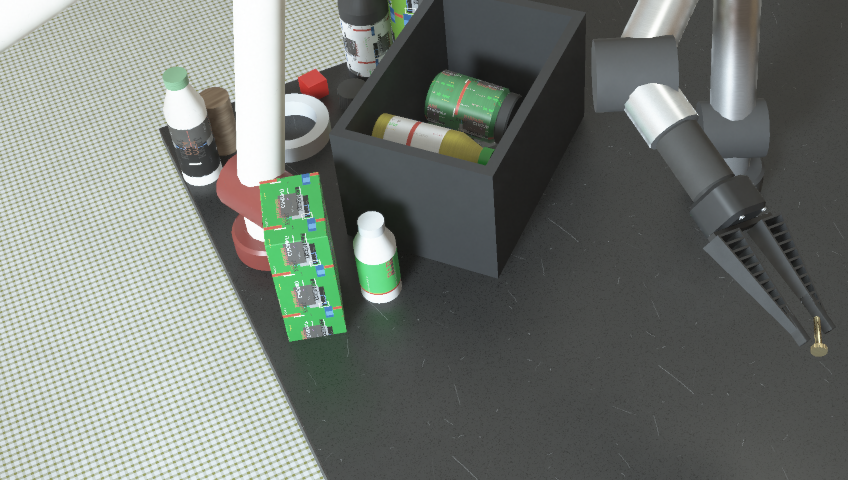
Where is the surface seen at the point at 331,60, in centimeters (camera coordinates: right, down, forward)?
(-20.6, -40.1, 284.0)

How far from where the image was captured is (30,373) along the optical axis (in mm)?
2311

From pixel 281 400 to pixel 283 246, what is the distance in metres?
0.93

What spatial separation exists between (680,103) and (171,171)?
1652 mm

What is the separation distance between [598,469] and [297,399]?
338mm

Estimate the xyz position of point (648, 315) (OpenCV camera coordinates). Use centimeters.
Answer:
(25.5, 8.6, 144.5)

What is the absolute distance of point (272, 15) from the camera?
52.32 inches

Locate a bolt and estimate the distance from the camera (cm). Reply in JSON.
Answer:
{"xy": [818, 346], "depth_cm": 110.7}

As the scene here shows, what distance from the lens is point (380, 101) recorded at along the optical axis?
4.978 feet

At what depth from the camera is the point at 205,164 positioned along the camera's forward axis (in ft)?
5.32

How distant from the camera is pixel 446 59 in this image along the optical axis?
1684 millimetres

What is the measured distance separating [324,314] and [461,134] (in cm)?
25.9

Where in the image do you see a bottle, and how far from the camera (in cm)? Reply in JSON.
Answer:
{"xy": [376, 259], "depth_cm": 143.1}

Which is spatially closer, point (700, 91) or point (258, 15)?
point (258, 15)

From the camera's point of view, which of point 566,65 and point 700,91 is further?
point 700,91

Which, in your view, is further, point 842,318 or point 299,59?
point 299,59

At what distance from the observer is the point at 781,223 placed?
1171mm

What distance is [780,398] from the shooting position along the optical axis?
135.6 cm

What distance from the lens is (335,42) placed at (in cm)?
288.1
